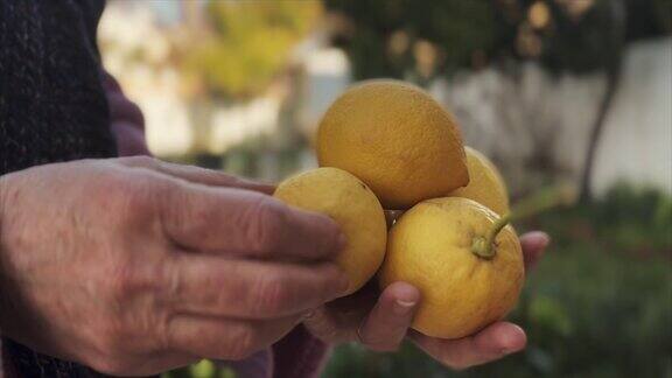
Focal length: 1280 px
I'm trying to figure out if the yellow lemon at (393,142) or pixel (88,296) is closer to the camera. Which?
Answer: pixel (88,296)
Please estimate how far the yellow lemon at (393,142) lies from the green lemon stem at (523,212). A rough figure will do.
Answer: ~70 mm
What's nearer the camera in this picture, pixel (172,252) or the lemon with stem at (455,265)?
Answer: pixel (172,252)
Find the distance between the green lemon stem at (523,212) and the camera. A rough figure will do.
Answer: ~609 mm
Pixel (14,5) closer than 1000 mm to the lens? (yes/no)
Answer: yes
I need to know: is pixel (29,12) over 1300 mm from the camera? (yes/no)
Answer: no
